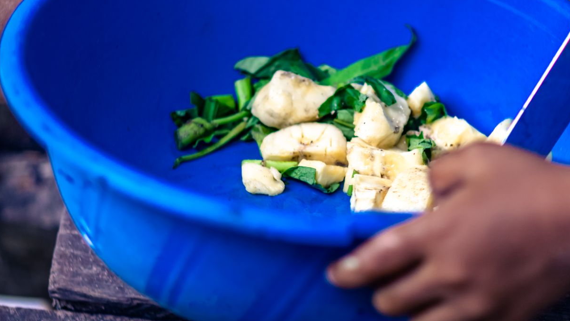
> Longest side of the chopped banana piece at 306,144 — how long (centimetres)?
~5 cm
> For this image, determine the depth of the chopped banana piece at 306,144. In centimetres, please.
~64 cm
